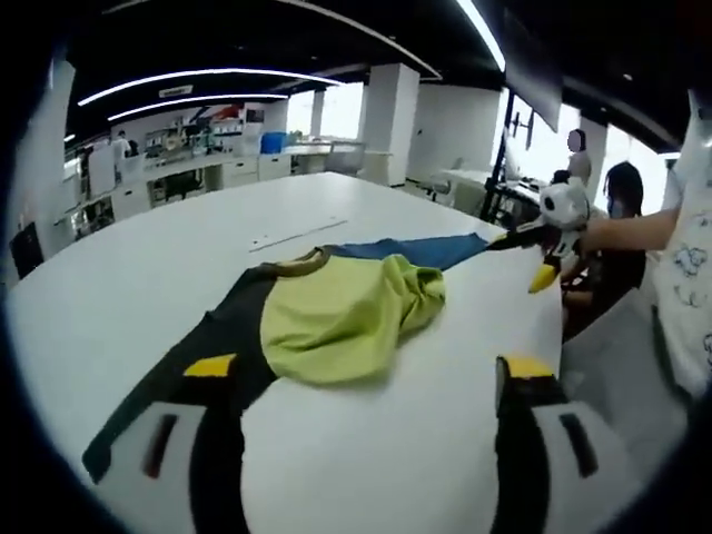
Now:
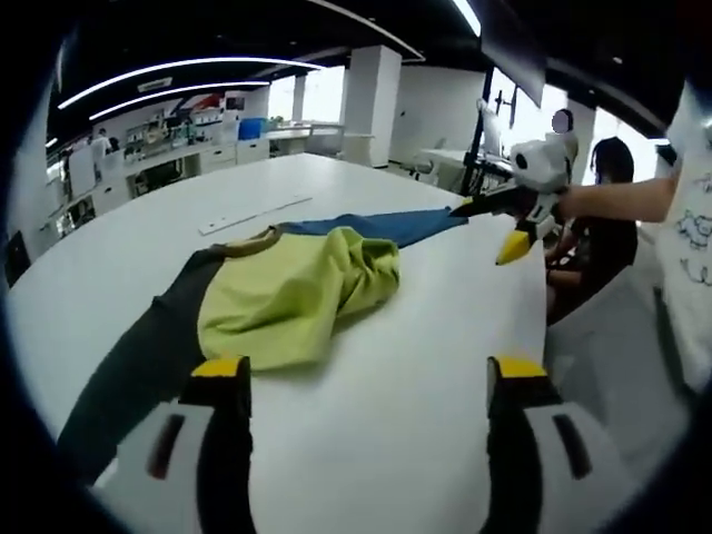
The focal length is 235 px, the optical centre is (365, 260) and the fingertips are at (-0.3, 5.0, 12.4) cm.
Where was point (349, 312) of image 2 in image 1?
[403, 331]
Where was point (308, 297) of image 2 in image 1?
[370, 317]
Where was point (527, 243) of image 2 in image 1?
[553, 275]
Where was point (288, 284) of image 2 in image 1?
[357, 305]
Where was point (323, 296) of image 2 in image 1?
[382, 316]
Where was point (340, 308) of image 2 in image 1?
[400, 328]
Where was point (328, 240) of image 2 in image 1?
[384, 266]
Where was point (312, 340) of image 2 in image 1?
[379, 356]
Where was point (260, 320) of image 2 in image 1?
[328, 338]
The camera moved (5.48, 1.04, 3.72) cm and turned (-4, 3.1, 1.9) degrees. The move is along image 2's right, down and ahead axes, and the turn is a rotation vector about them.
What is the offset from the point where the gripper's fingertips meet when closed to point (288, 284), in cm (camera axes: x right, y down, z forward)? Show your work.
Same point in image 1: (357, 305)
Lens distortion: small
With the camera's turn undone = (357, 305) rotated by (4, -3.1, -1.9) degrees = (346, 289)
Disparity in x = 346 − 288 = 58 px
Pixels from centre = 346 − 365 = -19 px
Depth = (focal length × move right − pixels from centre × move ahead) ÷ disparity = (235 × 5.48 − (-19) × 3.72) ÷ 58 = (1287.8 − (-70.68)) ÷ 58 = 1358.48 ÷ 58 = 23.4 cm
Right of the camera ≈ -8.0 cm
Down from the camera ≈ 2.5 cm
From the fingertips = (right, down, depth) − fingertips = (-8.0, 2.5, 23.4) − (-0.3, 5.0, 12.4) = (-7.7, -2.5, 11.0) cm
Between the fingers? no
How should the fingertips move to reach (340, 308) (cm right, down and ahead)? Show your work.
Same point in image 1: (400, 328)
Lens distortion: small
With the camera's turn undone = (400, 328) rotated by (4, -3.1, -1.9) degrees = (389, 309)
Disparity in x = 389 − 340 = 49 px
Pixels from centre = 389 − 365 = 24 px
Depth = (focal length × move right − pixels from centre × move ahead) ÷ disparity = (235 × 5.48 − 24 × 3.72) ÷ 49 = (1287.8 − 89.28) ÷ 49 = 1198.52 ÷ 49 = 24.5 cm
Right of the camera = (x − centre x) × depth ÷ focal length = (340 − 365) × 24.5 ÷ 235 = -2.6 cm
Down from the camera = (y − centre y) × depth ÷ focal length = (308 − 260) × 24.5 ÷ 235 = 5.0 cm
From the fingertips = (right, down, depth) − fingertips = (-2.6, 5.0, 24.5) − (-0.3, 5.0, 12.4) = (-2.3, 0.0, 12.1) cm
Between the fingers? no
